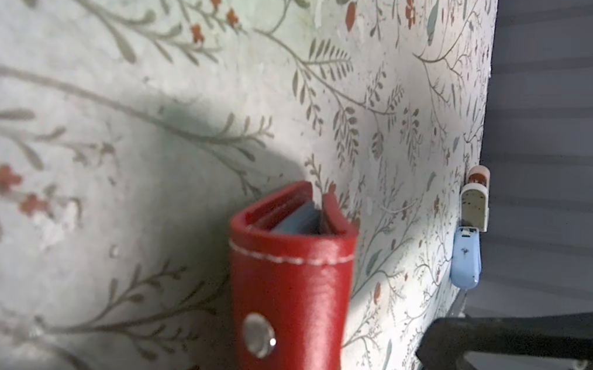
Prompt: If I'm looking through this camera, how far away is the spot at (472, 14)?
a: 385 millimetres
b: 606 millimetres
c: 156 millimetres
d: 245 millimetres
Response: a

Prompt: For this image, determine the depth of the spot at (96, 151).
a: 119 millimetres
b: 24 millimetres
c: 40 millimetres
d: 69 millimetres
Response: d

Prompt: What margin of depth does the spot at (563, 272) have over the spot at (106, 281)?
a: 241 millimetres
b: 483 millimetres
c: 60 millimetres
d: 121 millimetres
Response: b

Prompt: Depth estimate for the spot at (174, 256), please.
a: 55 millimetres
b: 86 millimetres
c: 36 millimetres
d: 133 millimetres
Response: b

